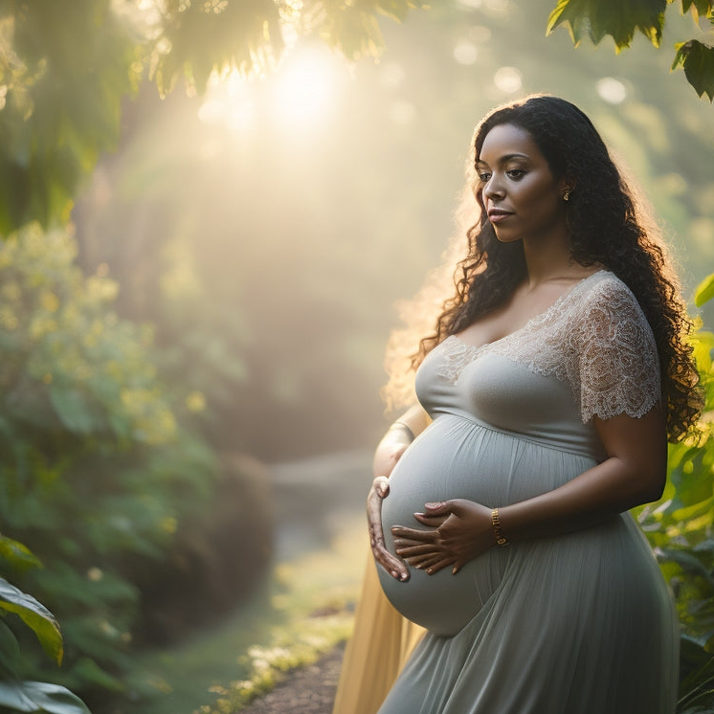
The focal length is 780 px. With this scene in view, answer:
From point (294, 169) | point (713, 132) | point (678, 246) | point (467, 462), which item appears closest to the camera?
point (467, 462)

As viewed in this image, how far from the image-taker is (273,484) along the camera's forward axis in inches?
380

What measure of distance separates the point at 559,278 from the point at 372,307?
1157 centimetres

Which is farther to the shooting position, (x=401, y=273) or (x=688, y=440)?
(x=401, y=273)

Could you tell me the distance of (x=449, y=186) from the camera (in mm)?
10801

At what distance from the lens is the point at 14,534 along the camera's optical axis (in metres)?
3.95

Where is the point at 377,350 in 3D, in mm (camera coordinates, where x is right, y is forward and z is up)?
(345, 13000, 104)

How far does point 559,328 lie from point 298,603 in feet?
16.1

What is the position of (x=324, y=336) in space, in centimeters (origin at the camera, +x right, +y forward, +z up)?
(-54, 1309, 35)

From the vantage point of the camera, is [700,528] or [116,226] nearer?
[700,528]

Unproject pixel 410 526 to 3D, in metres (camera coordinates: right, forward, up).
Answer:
(0.12, 1.78, -0.39)

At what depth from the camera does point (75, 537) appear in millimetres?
4351

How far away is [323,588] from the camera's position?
6.55m

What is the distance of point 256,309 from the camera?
12.6 meters

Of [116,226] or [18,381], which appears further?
[116,226]

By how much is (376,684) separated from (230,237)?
425 inches

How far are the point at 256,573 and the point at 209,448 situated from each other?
4.34 ft

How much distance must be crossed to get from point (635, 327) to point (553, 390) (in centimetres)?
21

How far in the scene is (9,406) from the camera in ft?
14.0

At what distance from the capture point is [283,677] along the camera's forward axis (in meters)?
3.84

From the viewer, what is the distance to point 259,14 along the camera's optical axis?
6.85 ft

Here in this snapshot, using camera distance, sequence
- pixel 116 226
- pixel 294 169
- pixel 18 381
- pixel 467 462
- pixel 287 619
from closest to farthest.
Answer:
pixel 467 462 → pixel 18 381 → pixel 287 619 → pixel 116 226 → pixel 294 169

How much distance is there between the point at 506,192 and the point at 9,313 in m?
3.48
